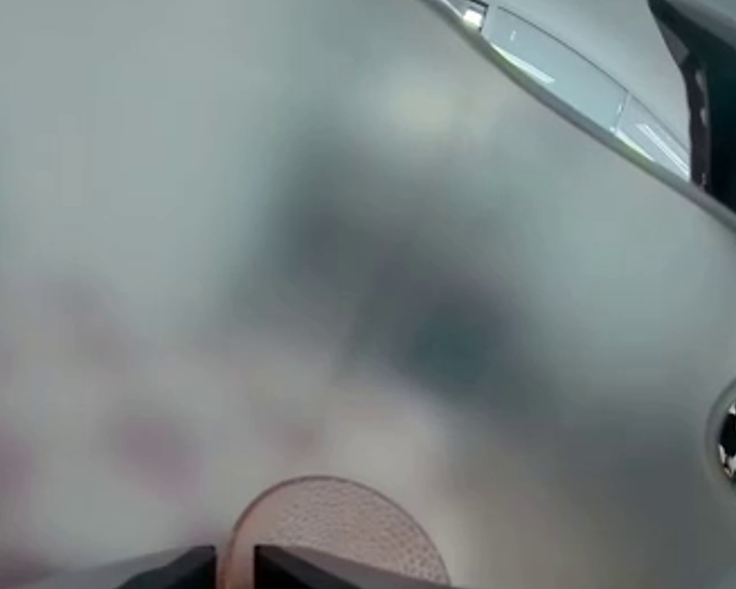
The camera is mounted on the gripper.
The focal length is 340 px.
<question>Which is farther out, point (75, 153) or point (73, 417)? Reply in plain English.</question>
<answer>Probably point (75, 153).</answer>
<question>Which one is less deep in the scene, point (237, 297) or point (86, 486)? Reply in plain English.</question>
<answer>It looks like point (86, 486) is nearer.</answer>
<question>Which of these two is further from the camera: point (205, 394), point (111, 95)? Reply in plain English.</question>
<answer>Point (111, 95) lies farther out.</answer>
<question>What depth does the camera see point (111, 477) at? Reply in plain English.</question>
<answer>The camera is 15.9 cm from point (111, 477).</answer>
